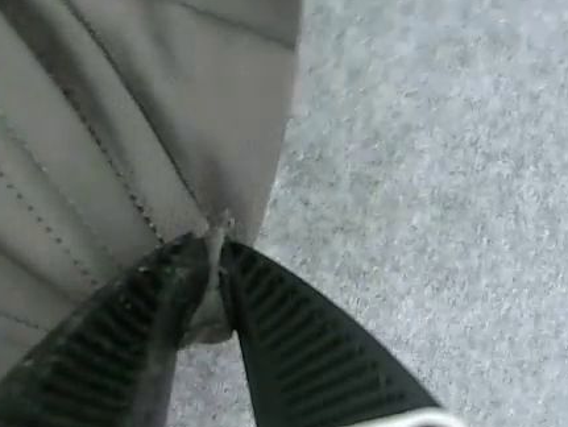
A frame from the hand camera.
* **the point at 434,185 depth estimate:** 24.4 cm
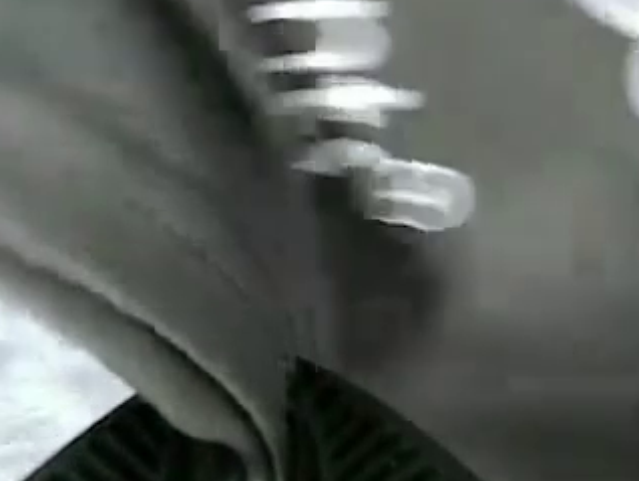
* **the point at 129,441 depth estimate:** 10.7 cm
